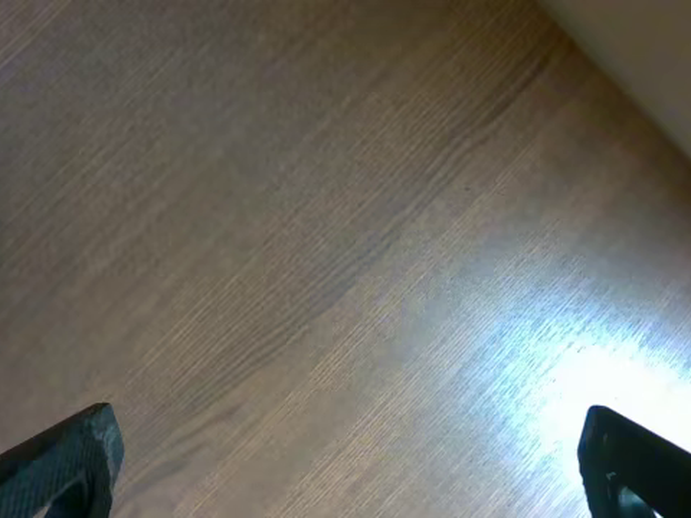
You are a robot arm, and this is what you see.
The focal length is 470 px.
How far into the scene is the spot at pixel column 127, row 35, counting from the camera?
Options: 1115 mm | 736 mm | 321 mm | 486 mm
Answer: 321 mm
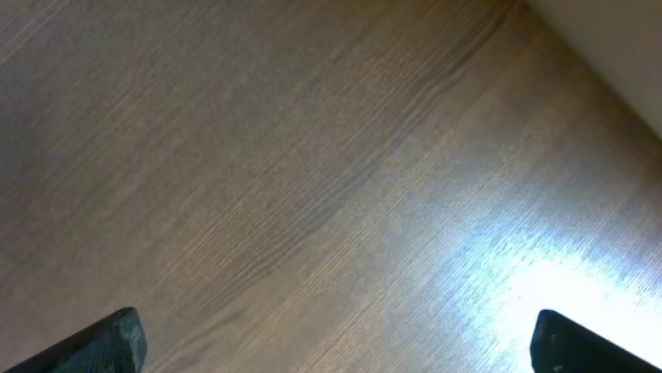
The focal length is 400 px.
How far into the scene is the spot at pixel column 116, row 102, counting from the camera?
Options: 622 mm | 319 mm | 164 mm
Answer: 319 mm
